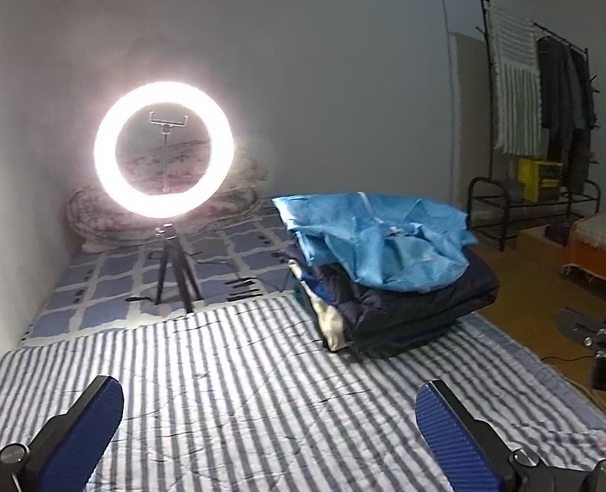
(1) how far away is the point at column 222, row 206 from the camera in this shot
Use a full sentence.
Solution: Seen from the camera, the point at column 222, row 206 lies at a depth of 128.2 centimetres.
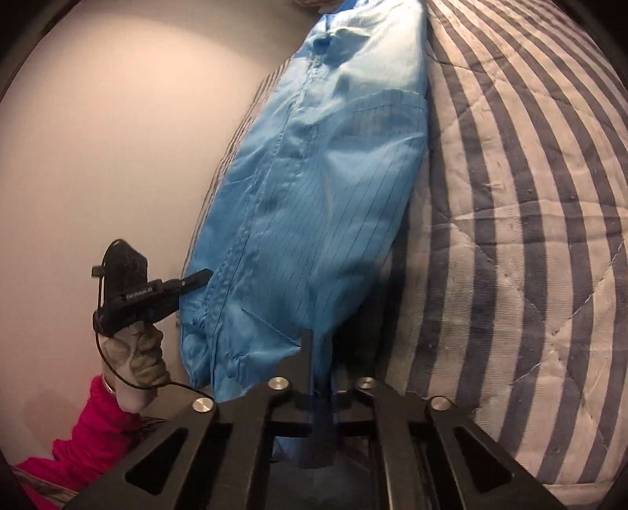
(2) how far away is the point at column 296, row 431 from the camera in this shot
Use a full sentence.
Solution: Seen from the camera, the point at column 296, row 431 lies at a depth of 6.5 centimetres.
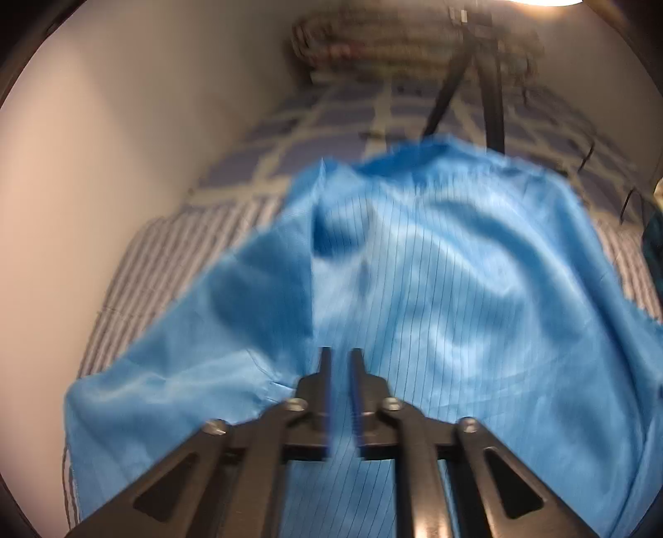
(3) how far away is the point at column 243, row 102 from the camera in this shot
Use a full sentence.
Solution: Seen from the camera, the point at column 243, row 102 lies at a depth of 45.1 centimetres.
